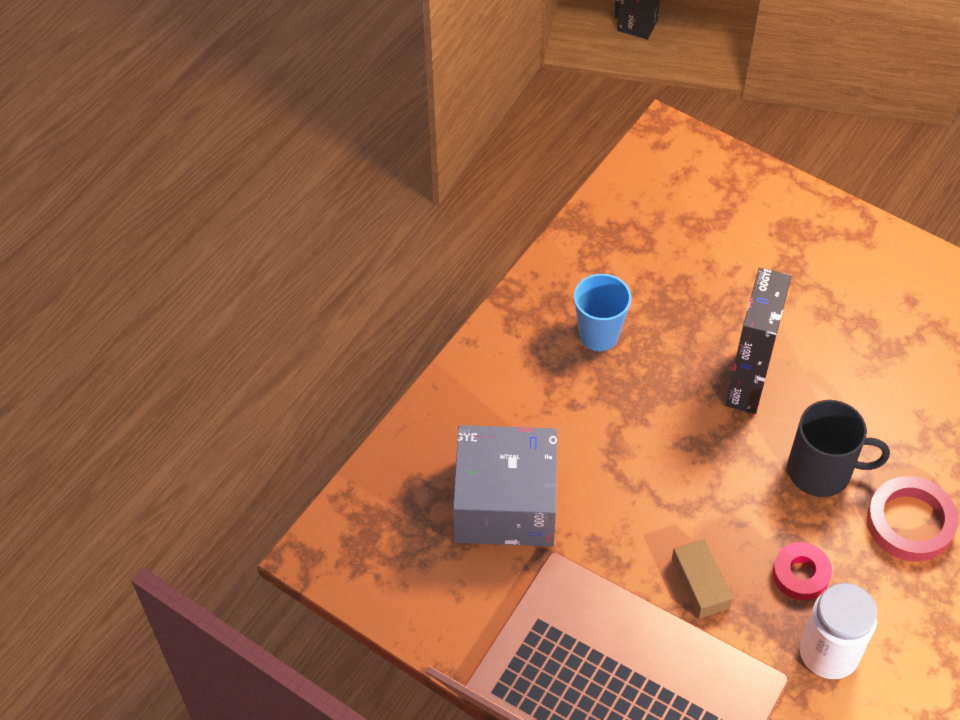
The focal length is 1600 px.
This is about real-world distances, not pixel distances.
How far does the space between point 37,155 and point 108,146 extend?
0.148 meters

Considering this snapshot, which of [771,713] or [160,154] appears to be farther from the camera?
[160,154]

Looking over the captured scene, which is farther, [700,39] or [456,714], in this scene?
[700,39]

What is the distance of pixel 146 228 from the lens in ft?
10.629

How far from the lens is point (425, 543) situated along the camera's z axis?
2014 mm

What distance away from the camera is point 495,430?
200.1 cm

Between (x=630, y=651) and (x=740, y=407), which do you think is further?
(x=740, y=407)

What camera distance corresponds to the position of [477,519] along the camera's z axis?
6.426ft

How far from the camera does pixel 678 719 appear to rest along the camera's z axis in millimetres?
1868

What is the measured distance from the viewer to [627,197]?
7.617 ft

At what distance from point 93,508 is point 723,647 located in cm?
138.4

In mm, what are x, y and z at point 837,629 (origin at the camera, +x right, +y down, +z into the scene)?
(404, 305, 1809)

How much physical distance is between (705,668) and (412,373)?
1249 mm

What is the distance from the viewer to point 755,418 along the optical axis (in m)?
2.111

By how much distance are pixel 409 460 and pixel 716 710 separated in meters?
0.507

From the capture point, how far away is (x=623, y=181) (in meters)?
2.339

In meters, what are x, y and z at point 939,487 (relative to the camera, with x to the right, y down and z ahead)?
(0.581, 0.161, 2.024)

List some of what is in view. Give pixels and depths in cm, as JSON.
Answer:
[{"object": "jar", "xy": [838, 630], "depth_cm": 180.8}]
